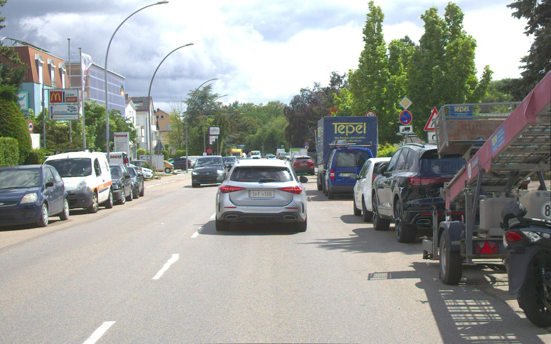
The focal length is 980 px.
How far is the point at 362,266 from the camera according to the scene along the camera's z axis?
13.7 m

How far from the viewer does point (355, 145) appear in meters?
34.3

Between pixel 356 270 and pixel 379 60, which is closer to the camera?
pixel 356 270

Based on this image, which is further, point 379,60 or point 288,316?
point 379,60

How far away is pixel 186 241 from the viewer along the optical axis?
17480 millimetres

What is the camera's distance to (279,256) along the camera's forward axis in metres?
14.8

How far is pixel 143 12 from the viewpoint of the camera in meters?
53.7

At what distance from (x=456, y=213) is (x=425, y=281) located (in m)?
2.01

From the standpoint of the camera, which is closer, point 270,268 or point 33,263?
point 270,268

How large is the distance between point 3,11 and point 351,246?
71.1 feet

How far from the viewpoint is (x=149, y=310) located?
9572 mm

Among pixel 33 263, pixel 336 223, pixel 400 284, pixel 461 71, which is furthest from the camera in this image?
pixel 461 71

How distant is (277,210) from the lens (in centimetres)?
1822

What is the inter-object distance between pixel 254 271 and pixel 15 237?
846 centimetres

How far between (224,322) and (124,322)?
3.04 ft

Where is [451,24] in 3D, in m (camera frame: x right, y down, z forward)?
(9.52, -7.68, 52.72)

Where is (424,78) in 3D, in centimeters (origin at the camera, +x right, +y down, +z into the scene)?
(806, -478, 5242)

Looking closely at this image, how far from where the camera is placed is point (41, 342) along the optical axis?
26.5ft

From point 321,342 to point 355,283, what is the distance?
3.87 metres

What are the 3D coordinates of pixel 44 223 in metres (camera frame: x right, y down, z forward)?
(-5.63, 1.34, 24.16)

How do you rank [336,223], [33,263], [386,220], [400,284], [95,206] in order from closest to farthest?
1. [400,284]
2. [33,263]
3. [386,220]
4. [336,223]
5. [95,206]

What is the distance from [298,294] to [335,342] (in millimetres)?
2819

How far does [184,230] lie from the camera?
65.0ft
